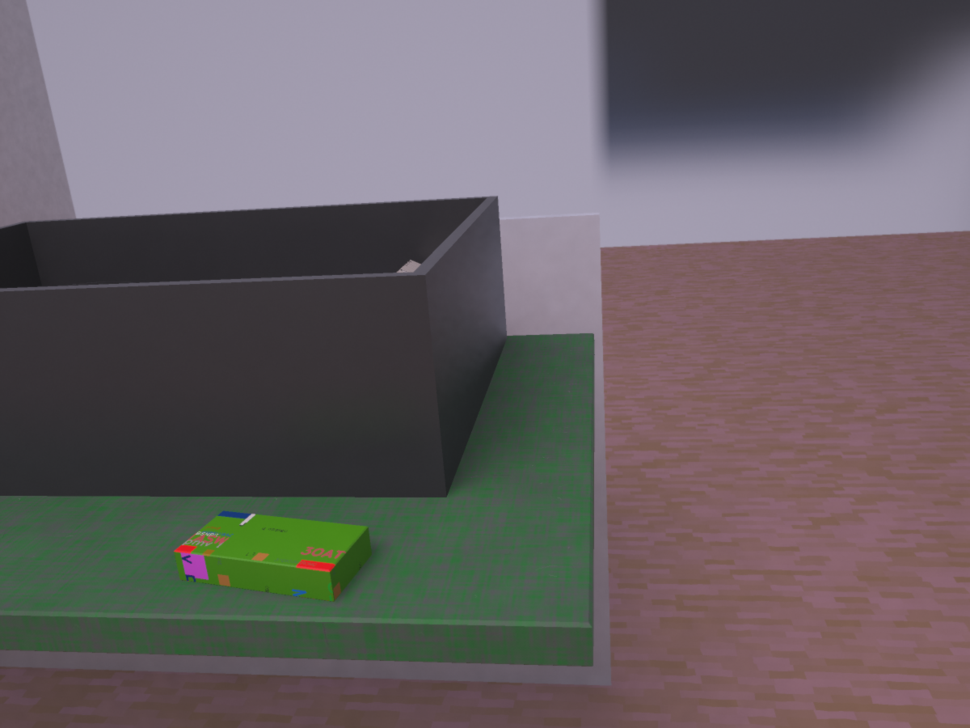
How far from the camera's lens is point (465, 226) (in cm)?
74.0

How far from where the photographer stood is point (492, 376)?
2.811 ft

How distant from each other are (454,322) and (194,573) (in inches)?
10.59

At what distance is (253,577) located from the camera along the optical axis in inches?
19.92

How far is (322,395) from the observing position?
59.5cm

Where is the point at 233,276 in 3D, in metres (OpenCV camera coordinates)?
(-0.308, -0.107, 0.994)

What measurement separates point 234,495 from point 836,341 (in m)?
2.92

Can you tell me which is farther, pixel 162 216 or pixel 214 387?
pixel 162 216

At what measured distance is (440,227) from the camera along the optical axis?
939 mm

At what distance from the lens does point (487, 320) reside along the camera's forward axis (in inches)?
32.76

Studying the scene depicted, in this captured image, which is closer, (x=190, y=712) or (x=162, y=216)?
(x=162, y=216)

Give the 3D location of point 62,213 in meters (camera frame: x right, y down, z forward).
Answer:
(-2.795, -0.998, 5.386)

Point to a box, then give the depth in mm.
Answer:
(275, 555), 506 mm

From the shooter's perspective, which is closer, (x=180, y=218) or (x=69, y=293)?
(x=69, y=293)

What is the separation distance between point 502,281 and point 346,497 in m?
0.41

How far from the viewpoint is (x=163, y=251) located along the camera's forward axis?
3.269 feet

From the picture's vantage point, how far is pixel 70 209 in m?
5.47

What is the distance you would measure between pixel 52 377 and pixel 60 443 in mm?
56
